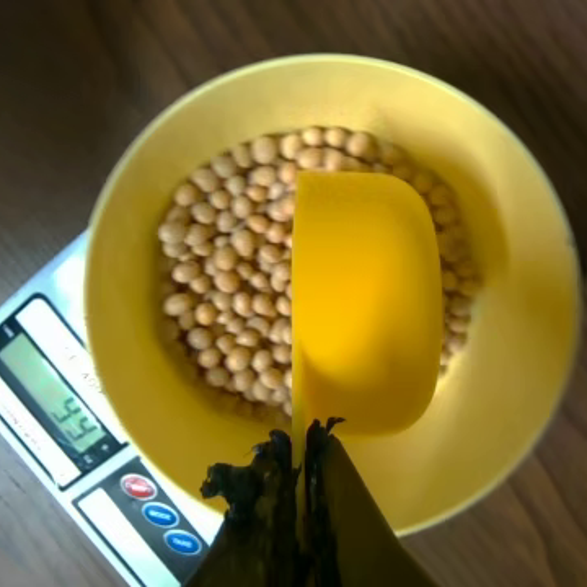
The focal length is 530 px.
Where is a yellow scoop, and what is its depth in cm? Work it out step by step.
Position in the image: (366, 263)
Opposite edges: (366, 173), (366, 434)
Span in the image = 434 - 173 = 261 px
Real span ≈ 6.4 cm
Depth = focal length × real span / span in the image = 530 × 6.4 / 261 = 13.0 cm
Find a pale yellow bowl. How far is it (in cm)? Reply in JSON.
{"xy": [436, 465], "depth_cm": 14.4}
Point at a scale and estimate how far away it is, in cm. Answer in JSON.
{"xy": [22, 364], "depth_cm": 20.8}
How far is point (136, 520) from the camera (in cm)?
21.8
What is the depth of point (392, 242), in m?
0.123
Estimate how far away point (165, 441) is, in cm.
14.5
